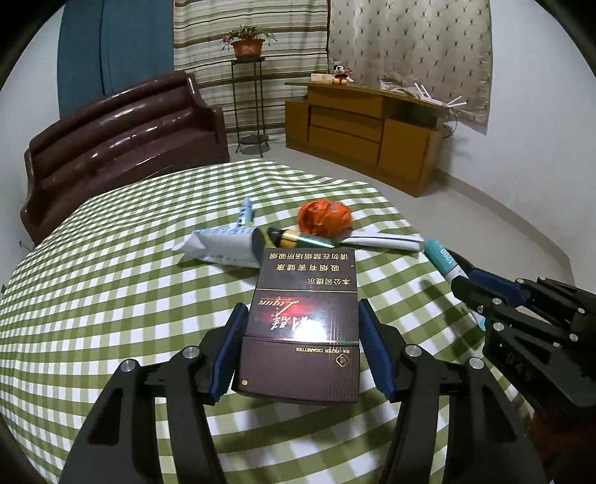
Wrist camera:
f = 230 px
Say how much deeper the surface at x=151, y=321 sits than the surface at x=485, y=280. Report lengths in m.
0.03
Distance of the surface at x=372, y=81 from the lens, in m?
1.51
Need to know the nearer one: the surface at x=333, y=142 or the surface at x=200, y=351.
surface at x=200, y=351
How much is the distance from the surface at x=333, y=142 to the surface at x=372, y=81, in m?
0.72
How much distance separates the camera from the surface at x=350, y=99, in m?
1.29
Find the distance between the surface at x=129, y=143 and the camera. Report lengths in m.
1.32
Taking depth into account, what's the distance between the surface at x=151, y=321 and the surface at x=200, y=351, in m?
0.13
